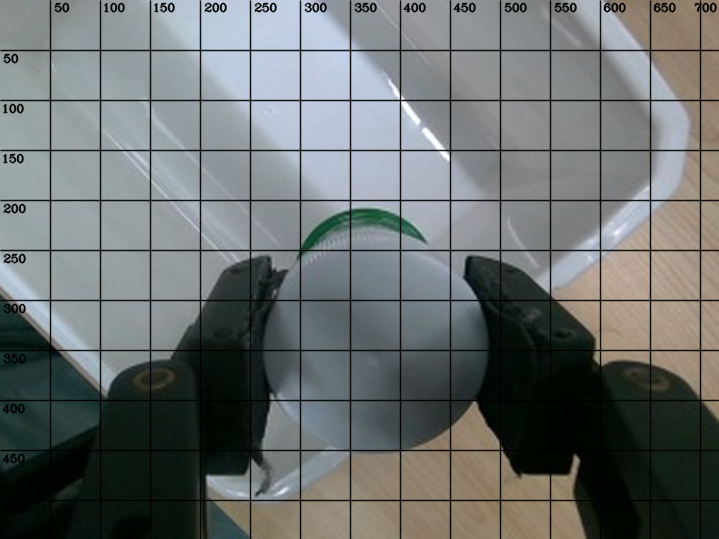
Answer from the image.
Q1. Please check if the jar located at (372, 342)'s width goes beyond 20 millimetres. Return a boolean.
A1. True

